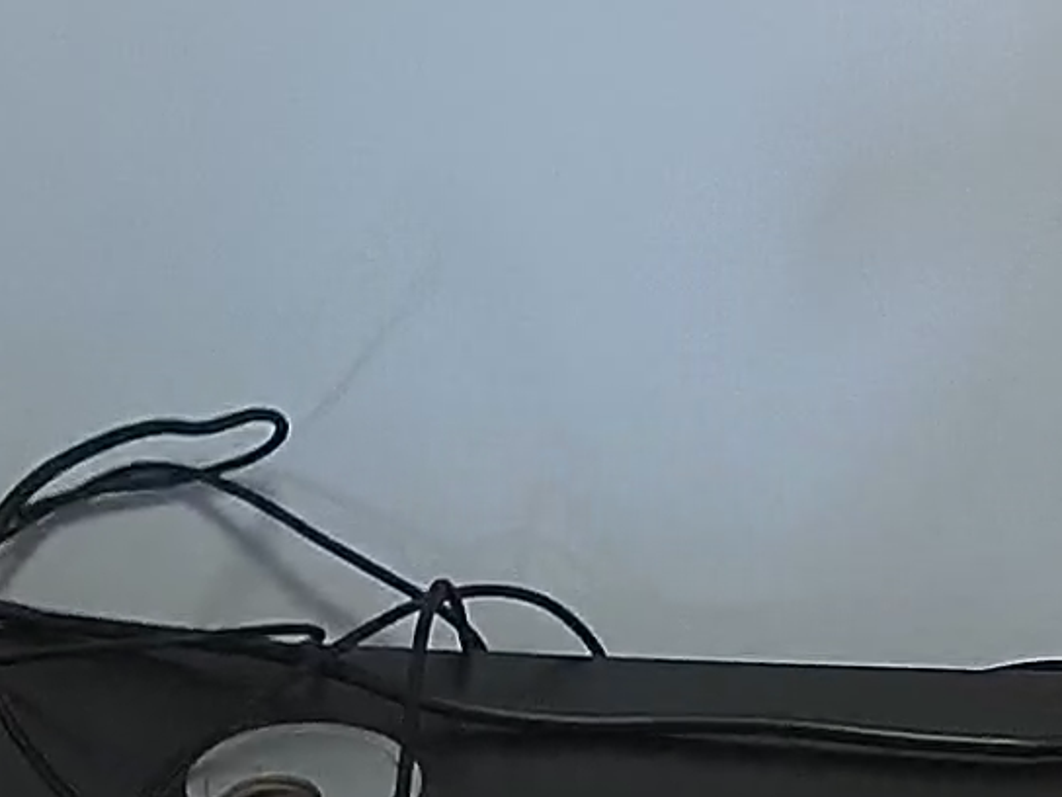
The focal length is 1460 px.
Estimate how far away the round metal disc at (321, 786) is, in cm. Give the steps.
Real size ≈ 5.3 cm
Opposite edges: (186, 786), (395, 786)
Size in the image = 395 − 186 = 209 px
Depth = focal length × real size / size in the image = 1460 × 5.3 / 209 = 37.0 cm
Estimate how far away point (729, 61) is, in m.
0.393
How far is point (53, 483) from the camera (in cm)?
45.8
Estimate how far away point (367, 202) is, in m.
0.417
